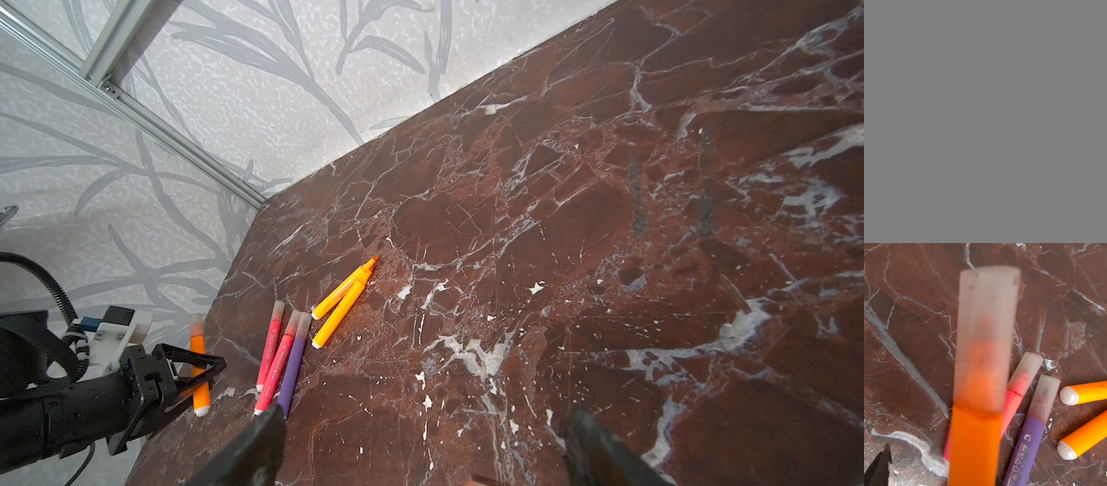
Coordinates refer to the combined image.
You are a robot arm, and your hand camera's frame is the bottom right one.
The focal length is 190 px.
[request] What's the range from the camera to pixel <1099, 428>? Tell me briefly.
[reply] Approximately 21.3 centimetres.
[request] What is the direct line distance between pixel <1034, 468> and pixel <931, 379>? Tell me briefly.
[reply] Somewhere around 12.1 centimetres.
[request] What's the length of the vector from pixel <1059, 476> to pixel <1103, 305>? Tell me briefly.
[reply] roughly 16.2 centimetres
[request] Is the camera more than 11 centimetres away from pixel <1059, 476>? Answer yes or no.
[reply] Yes.
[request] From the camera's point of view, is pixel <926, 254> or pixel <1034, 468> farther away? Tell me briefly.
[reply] The more distant is pixel <1034, 468>.
